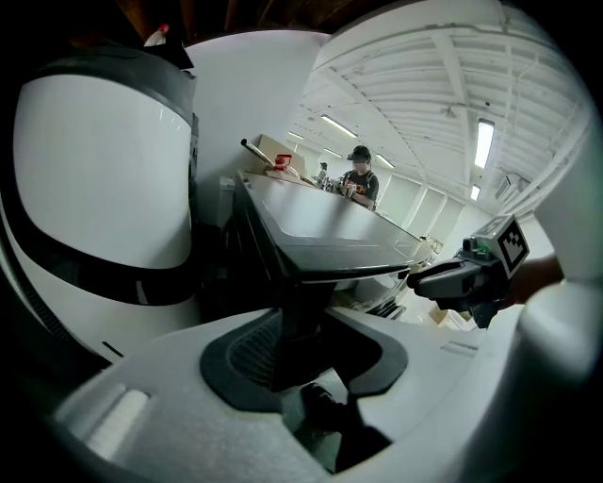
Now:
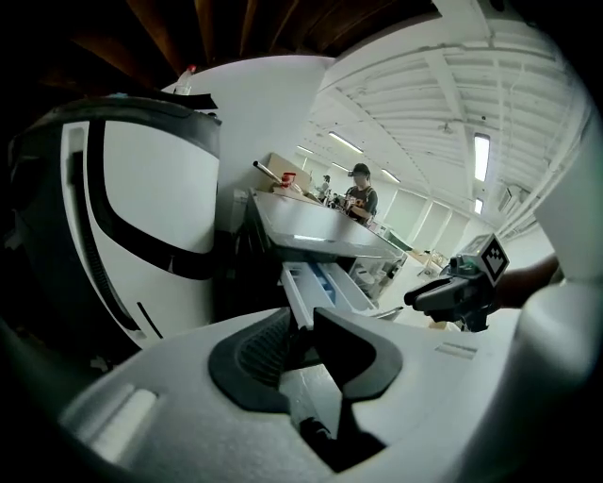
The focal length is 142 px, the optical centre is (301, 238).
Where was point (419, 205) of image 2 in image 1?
[414, 190]
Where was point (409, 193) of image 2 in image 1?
[403, 179]
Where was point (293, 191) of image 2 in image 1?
[289, 175]
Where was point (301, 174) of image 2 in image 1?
[297, 157]
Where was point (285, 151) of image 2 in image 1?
[276, 134]
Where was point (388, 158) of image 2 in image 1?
[383, 143]
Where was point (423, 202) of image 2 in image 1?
[418, 188]
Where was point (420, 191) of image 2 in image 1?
[415, 177]
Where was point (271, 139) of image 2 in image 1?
[261, 118]
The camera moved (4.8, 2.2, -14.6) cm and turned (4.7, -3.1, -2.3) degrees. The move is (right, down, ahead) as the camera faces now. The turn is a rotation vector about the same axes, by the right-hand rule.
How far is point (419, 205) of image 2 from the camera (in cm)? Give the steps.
Match in image 1: (414, 190)
Lens distortion: too large to triangulate
Depth ~ 449.5 cm
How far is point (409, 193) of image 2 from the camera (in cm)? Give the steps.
Match in image 1: (403, 179)
Lens distortion: too large to triangulate
Depth ~ 473.7 cm
